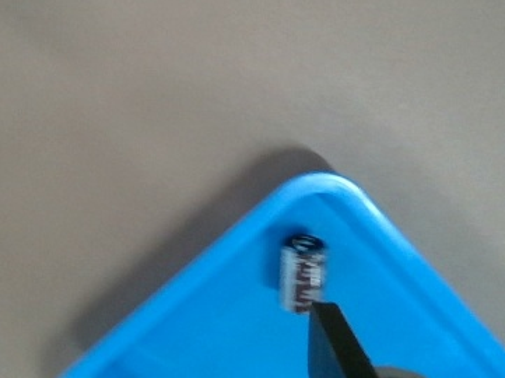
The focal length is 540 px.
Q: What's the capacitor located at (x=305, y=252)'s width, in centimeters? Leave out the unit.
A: 2.9
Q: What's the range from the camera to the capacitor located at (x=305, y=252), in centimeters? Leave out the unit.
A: 35.2
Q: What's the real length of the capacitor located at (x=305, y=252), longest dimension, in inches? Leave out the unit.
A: 2.1
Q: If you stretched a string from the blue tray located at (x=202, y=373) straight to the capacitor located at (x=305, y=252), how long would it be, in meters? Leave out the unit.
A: 0.131
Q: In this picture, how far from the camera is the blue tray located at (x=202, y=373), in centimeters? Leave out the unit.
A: 40.3
